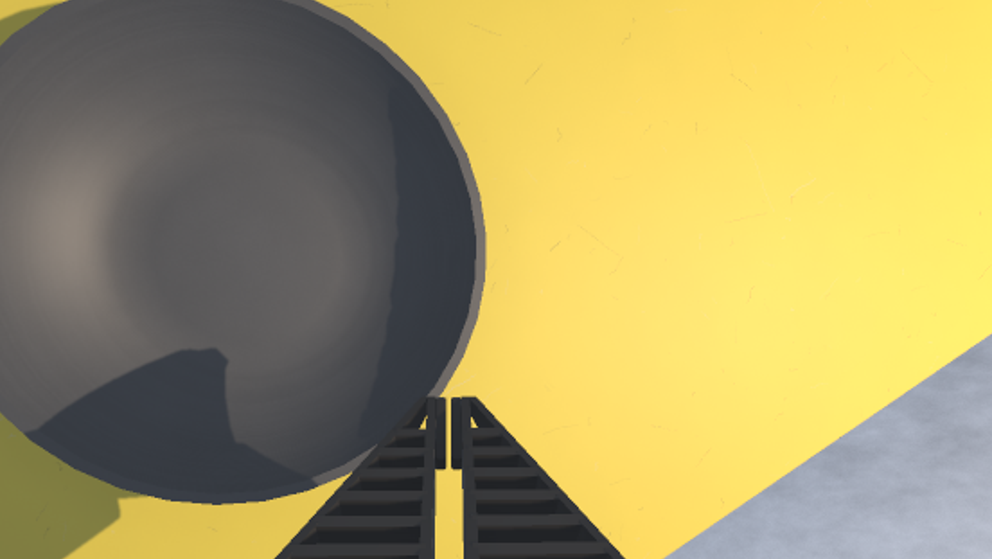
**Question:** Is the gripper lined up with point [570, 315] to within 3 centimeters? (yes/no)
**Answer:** no

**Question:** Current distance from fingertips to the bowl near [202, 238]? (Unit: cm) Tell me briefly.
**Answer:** 9.8 centimeters from the fingertips.

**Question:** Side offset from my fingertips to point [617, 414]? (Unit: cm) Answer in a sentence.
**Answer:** I'd say 6.3 centimeters to the right.

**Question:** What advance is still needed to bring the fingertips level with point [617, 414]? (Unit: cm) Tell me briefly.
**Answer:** Estimated 5.3 centimeters.

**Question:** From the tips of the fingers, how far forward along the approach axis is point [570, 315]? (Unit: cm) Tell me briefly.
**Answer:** Close to 7.2 centimeters.

